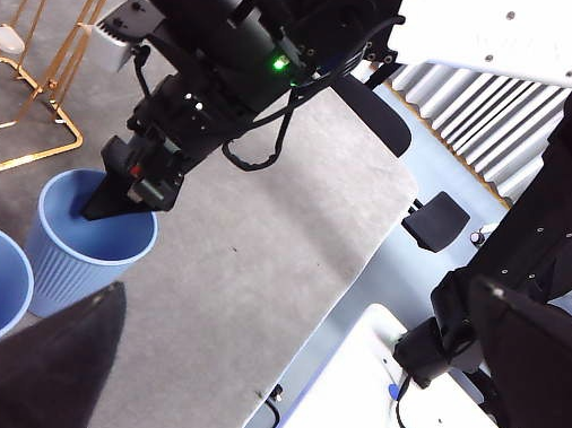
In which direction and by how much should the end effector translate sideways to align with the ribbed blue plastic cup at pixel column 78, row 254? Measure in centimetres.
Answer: Just about 14.5 cm left.
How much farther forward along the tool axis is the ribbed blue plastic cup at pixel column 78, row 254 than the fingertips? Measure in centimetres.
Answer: 18.9 cm.
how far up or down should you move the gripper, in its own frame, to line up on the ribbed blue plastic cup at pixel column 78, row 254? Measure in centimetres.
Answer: It's 8.6 cm down.
